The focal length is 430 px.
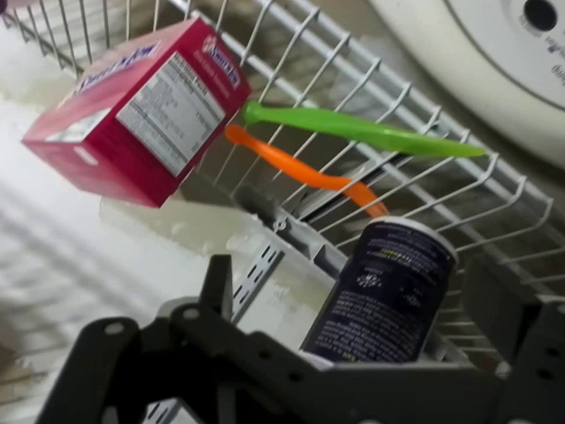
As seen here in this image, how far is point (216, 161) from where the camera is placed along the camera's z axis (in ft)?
1.791

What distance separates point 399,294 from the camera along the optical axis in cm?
32.4

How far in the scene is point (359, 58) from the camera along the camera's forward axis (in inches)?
11.46

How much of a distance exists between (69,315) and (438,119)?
0.423m

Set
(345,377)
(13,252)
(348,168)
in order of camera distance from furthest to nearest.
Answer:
(13,252) > (348,168) > (345,377)

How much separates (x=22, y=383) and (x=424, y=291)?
411 millimetres

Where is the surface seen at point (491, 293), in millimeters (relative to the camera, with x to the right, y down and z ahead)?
(68, 26, 142)

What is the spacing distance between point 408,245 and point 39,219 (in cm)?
40.5

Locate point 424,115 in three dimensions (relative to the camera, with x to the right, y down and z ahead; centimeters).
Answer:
(9.7, -6.6, 29.9)

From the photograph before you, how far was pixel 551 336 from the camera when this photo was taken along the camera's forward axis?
0.098m

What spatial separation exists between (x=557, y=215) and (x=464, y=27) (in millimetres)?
193

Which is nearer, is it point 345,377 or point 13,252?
point 345,377

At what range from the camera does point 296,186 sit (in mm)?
461

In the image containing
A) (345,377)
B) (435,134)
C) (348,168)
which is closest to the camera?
(345,377)

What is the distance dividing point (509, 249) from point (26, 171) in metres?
0.505

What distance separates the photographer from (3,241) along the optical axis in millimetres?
471

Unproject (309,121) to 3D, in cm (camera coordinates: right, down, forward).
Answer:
(1.9, -6.4, 30.7)

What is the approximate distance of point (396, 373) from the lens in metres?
0.094

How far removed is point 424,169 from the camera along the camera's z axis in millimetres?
321

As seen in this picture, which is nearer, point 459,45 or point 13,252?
point 459,45

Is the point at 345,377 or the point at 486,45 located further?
the point at 486,45

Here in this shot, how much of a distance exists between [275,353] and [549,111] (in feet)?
1.364

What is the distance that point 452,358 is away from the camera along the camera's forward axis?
517mm
